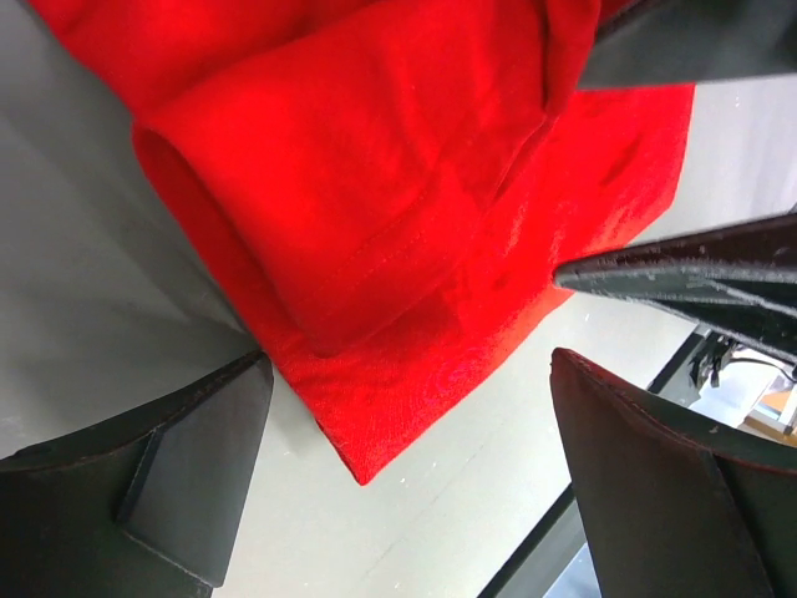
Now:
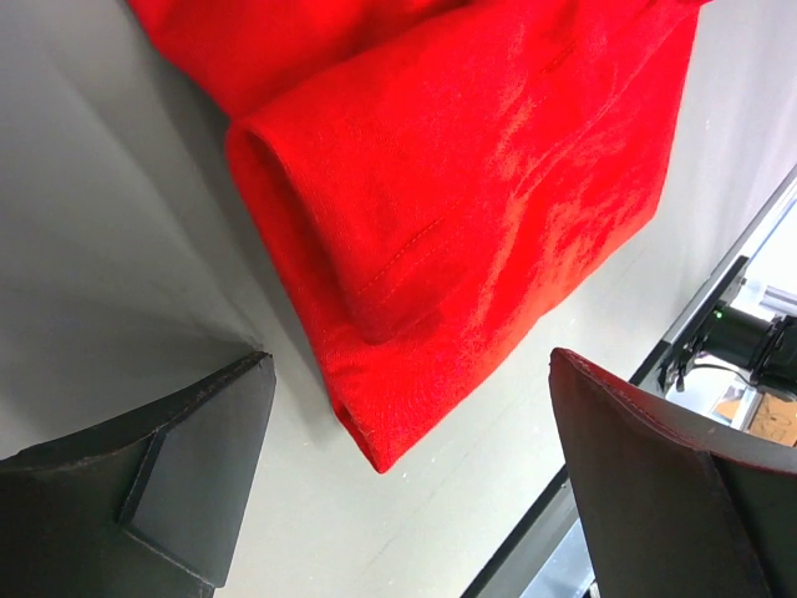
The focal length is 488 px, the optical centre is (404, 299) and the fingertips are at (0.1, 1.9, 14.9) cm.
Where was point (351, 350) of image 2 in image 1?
[311, 360]
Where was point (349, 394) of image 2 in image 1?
[315, 405]
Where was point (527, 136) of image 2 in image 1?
[501, 130]
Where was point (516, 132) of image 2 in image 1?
[484, 128]
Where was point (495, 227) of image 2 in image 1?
[465, 230]
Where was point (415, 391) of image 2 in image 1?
[395, 398]
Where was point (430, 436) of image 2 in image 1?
[421, 443]
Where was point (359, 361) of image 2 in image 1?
[322, 371]
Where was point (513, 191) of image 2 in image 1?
[489, 189]
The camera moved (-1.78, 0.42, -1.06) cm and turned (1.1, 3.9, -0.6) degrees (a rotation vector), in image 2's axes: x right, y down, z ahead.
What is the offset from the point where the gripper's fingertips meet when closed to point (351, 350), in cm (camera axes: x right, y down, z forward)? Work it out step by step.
Same point in image 1: (311, 360)
Lens distortion: small
With the camera's turn undone = (311, 360) rotated by (-1.1, -3.9, 0.6) degrees = (275, 369)
Disparity in x = 275 - 351 = -76 px
Pixels from centre = 275 - 404 = -129 px
Depth = (focal length × move right - pixels from centre × move ahead) / disparity = (488 × (-1.78) - (-129) × (-1.06)) / (-76) = (-868.64 - 136.74) / (-76) = -1005.38 / (-76) = 13.2 cm
Right of the camera = (x - centre x) × depth / focal length = (351 - 404) × 13.2 / 488 = -1.4 cm
Down from the camera = (y - centre y) × depth / focal length = (350 - 299) × 13.2 / 488 = 1.4 cm
From the fingertips = (right, down, depth) - fingertips = (-1.4, 1.4, 13.2) - (0.1, 1.9, 14.9) = (-1.5, -0.5, -1.7) cm
If I closed now, would that point be between the fingertips? maybe
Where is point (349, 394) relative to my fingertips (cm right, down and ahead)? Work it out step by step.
Same point in image 1: (315, 405)
Lens distortion: small
With the camera's turn undone = (315, 405) rotated by (-1.1, -3.9, 0.6) degrees = (279, 415)
Disparity in x = 279 - 349 = -70 px
Pixels from centre = 279 - 404 = -125 px
Depth = (focal length × move right - pixels from centre × move ahead) / disparity = (488 × (-1.78) - (-125) × (-1.06)) / (-70) = (-868.64 - 132.5) / (-70) = -1001.14 / (-70) = 14.3 cm
Right of the camera = (x - centre x) × depth / focal length = (349 - 404) × 14.3 / 488 = -1.6 cm
Down from the camera = (y - centre y) × depth / focal length = (394 - 299) × 14.3 / 488 = 2.8 cm
From the fingertips = (right, down, depth) - fingertips = (-1.6, 2.8, 14.3) - (0.1, 1.9, 14.9) = (-1.7, 0.9, -0.6) cm
If I closed now, would that point be between the fingertips? yes
